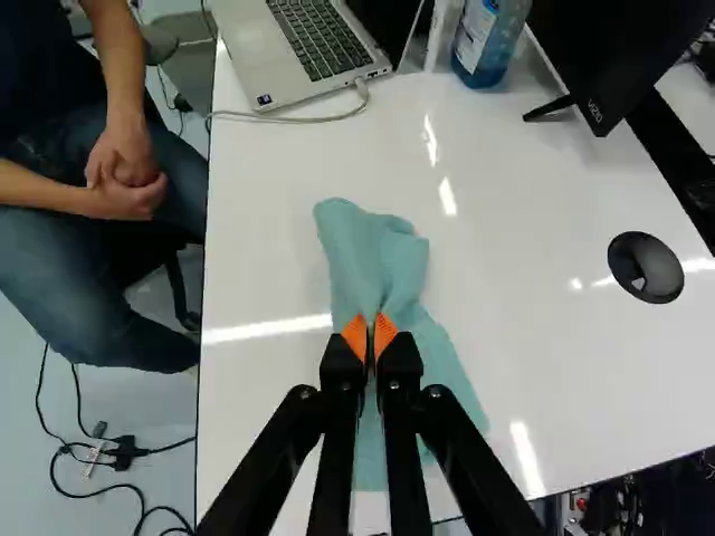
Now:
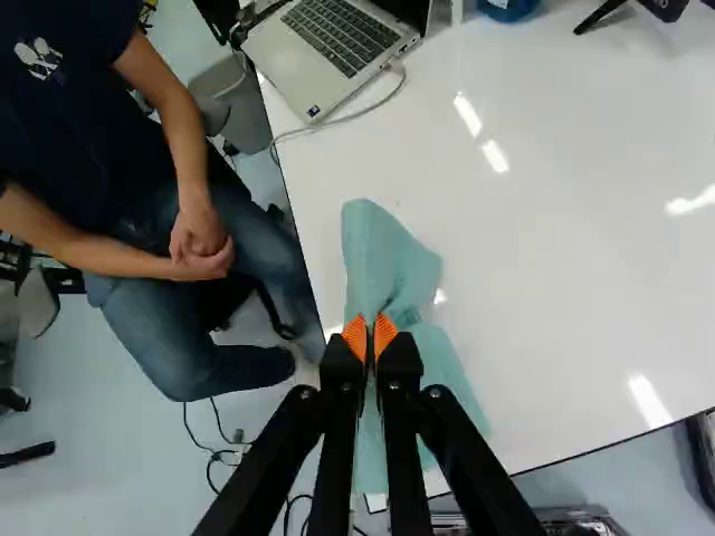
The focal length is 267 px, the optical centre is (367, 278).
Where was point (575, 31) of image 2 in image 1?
[524, 117]
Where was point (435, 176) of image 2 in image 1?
[367, 209]
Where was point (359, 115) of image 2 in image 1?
[311, 122]
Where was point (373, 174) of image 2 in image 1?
[308, 187]
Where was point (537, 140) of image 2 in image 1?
[466, 205]
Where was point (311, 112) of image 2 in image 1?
[261, 99]
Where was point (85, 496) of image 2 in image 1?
out of view
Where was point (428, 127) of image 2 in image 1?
[374, 159]
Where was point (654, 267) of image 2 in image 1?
[530, 350]
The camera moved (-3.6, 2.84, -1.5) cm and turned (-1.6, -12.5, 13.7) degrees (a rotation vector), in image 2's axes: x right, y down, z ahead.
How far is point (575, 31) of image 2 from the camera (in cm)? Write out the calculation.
In image 1: (524, 117)
Lens distortion: too large to triangulate
Depth ≈ 33.7 cm
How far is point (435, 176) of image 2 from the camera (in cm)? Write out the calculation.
In image 1: (367, 209)
Lens distortion: small
Corrected for the turn = (367, 209) rotated by (1.6, 12.5, -13.7) degrees = (408, 195)
Shift in x = 408 - 435 = -27 px
Pixels from centre = 408 - 367 = 41 px
Depth = (focal length * move right - pixels from centre * move ahead) / shift = (267 * (-3.6) - 41 * (-1.5)) / (-27) = (-961.2 - (-61.5)) / (-27) = -899.7 / (-27) = 33.3 cm
